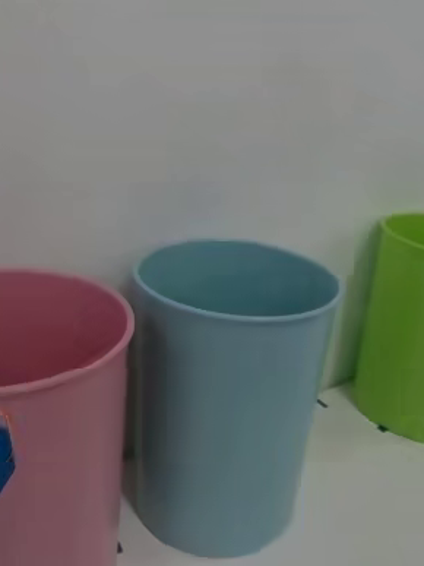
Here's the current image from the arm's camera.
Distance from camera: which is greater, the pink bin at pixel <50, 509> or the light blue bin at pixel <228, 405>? light blue bin
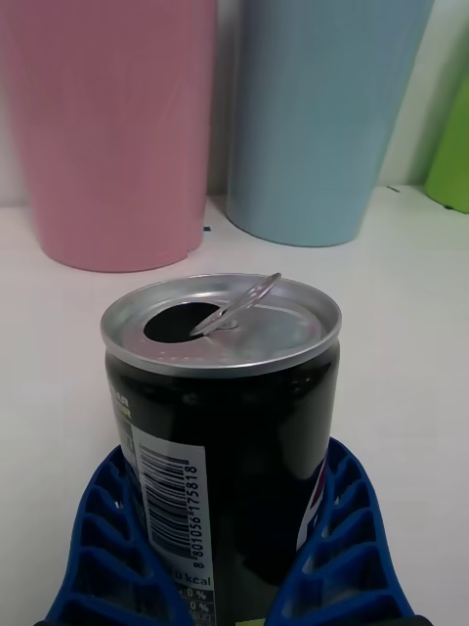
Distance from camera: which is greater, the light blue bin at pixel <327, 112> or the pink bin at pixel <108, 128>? light blue bin
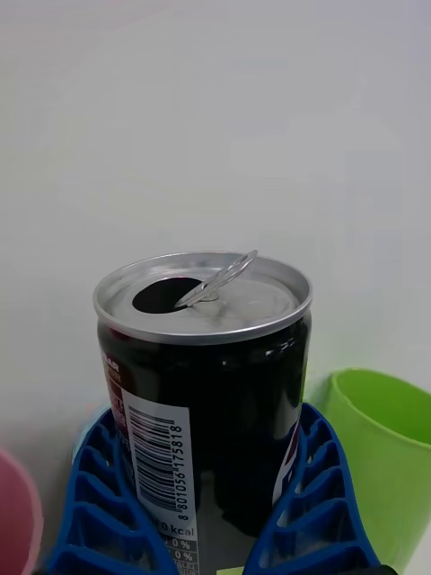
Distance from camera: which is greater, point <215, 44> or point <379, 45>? point <379, 45>
